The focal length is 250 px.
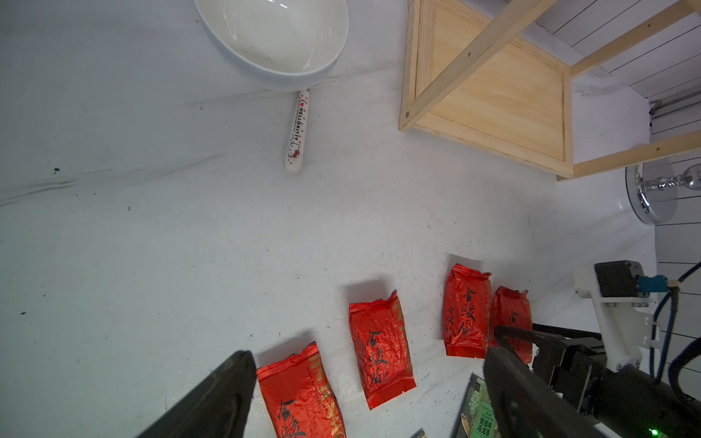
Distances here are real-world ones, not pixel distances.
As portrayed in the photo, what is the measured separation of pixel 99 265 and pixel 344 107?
0.253 metres

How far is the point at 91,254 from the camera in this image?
0.188 metres

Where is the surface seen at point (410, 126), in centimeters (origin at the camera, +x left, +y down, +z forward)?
(-5.6, -10.3, 28.7)

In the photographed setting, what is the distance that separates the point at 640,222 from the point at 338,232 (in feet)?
2.034

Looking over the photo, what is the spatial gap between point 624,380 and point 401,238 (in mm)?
217

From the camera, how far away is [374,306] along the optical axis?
249mm

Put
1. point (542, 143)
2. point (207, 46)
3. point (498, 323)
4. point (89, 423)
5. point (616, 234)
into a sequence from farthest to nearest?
point (616, 234) > point (542, 143) > point (498, 323) > point (207, 46) > point (89, 423)

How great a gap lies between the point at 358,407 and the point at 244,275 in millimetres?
171

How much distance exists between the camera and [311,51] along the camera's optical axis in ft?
0.802

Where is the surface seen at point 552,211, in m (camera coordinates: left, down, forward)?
(-0.301, -0.014, 0.392)

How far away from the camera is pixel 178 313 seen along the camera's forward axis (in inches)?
8.05

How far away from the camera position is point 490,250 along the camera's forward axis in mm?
337

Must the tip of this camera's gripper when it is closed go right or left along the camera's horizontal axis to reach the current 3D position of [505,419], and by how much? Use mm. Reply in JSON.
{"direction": "right", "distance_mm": 47}

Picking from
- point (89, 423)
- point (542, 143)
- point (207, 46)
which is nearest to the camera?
point (89, 423)

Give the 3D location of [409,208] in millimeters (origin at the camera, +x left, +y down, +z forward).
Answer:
(-57, -13, 296)

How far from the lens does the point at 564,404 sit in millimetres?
67

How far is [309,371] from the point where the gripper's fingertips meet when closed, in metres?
0.158

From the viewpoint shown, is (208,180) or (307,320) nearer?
(208,180)

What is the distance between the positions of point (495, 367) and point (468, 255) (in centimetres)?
25.2

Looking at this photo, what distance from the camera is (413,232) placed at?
296 mm

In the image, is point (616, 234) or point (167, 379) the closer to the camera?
point (167, 379)

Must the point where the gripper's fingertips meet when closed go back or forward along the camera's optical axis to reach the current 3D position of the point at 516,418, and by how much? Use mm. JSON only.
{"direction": "back", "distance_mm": 17}

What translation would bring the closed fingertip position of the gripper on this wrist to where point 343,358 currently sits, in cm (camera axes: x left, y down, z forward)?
(1.9, 8.2, 15.7)

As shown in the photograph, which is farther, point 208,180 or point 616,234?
point 616,234

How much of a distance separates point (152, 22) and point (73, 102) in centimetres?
9.0

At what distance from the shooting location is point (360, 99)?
285 mm

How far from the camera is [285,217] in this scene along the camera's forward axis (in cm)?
24.3
